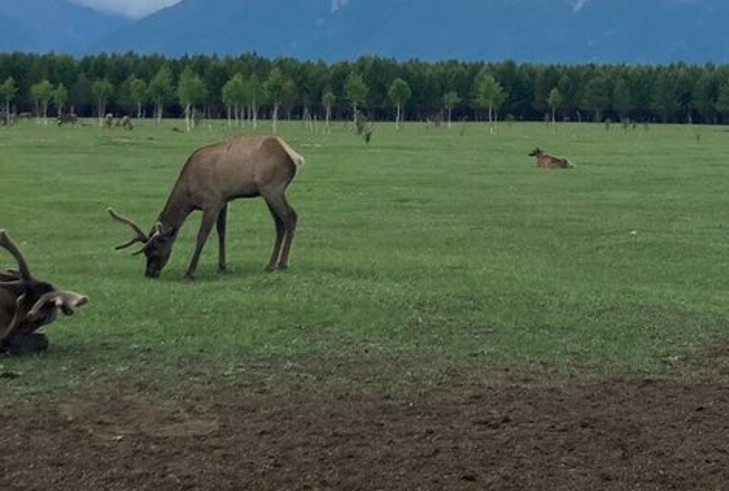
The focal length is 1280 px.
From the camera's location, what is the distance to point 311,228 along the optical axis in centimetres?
2899

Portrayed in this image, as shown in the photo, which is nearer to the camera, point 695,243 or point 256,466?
point 256,466

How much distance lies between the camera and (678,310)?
1779cm

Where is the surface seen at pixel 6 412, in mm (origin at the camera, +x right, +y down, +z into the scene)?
(-3341, 1556, 12849)

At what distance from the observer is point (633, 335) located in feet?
52.7

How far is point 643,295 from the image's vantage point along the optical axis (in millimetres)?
19142

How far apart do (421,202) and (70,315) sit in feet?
62.8

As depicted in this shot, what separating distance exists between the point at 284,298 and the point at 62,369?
4989 mm

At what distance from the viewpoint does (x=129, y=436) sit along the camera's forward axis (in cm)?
1192

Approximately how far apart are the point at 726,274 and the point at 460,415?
10306 mm

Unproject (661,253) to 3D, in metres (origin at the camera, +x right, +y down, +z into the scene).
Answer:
(5.63, 0.17, 24.00)

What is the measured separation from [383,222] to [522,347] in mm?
15262

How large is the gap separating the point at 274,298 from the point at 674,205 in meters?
18.2

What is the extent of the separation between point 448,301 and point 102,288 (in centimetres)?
529

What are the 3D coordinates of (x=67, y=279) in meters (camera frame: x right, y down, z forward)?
(-4.62, 0.50, 21.03)

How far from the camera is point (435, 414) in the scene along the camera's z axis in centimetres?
1234

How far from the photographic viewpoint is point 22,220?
30250mm

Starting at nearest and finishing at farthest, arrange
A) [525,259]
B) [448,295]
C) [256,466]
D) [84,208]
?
[256,466]
[448,295]
[525,259]
[84,208]

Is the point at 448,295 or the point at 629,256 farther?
the point at 629,256

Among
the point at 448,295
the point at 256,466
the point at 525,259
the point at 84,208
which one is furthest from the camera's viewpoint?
the point at 84,208

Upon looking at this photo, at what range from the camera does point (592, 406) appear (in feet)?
41.0

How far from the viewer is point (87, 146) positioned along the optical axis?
7156 cm

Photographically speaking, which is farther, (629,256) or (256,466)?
(629,256)
